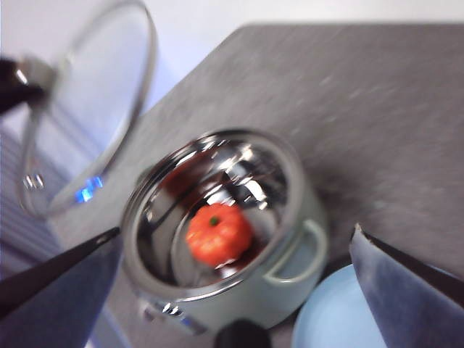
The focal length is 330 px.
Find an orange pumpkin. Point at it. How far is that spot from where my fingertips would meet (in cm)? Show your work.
Where the fingertips would meet: pixel (237, 236), depth ≈ 13.4 cm
Orange pumpkin: pixel (217, 234), depth ≈ 38.2 cm
Ahead = object depth − fingertip depth = 38.2 − 13.4 = 24.8 cm
Right of the fingertips ≈ -2.3 cm
Down from the fingertips ≈ 4.6 cm
Distance = √(ahead² + right² + down²) = √(24.8² + (-2.3)² + 4.6²) = 25.3 cm
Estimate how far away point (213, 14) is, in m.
1.036
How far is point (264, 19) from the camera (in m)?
0.918
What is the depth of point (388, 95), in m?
0.549
